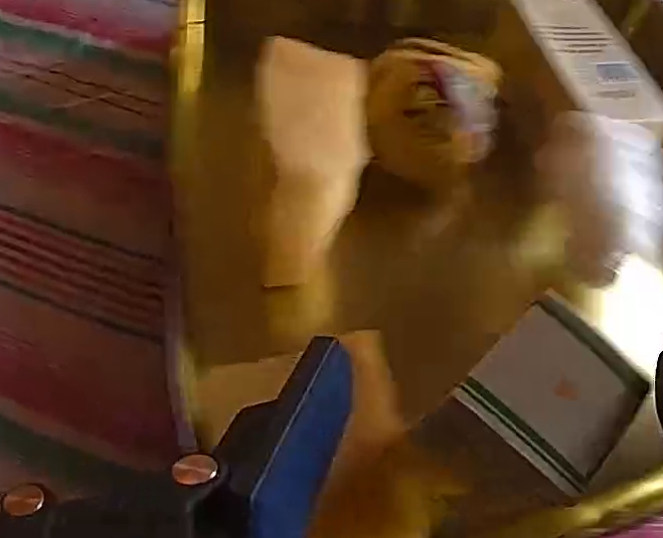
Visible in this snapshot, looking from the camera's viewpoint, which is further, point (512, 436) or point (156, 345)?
point (156, 345)

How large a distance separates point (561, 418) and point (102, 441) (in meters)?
0.146

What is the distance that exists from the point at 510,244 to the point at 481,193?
2.8 centimetres

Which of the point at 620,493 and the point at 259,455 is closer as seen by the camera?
the point at 259,455

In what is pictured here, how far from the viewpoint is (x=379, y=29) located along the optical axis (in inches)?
12.61

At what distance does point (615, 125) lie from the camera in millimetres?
233

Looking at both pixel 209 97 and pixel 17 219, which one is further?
pixel 209 97

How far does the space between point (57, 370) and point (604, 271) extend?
0.208m

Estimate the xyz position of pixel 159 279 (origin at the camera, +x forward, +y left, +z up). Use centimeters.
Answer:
(22.8, 6.6, -0.5)

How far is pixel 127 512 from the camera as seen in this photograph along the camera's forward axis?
80 mm

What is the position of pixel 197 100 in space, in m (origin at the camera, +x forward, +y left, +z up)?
(0.274, 0.064, 0.074)

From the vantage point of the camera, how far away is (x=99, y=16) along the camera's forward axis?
0.294 meters

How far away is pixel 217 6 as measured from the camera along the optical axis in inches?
11.47

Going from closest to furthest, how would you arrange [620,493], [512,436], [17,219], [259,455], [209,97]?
[259,455] < [512,436] < [620,493] < [17,219] < [209,97]

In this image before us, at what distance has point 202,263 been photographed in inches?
9.07

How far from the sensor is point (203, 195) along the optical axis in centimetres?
24.7

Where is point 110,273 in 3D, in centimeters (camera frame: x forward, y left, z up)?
(22.5, 8.5, -0.4)

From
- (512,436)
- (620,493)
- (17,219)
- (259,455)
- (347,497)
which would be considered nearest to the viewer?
(259,455)

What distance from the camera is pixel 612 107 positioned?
24.1 cm

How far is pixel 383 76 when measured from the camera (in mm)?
235

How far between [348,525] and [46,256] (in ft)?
0.488

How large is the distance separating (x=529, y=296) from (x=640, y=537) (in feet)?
0.358

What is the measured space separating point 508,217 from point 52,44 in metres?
0.242
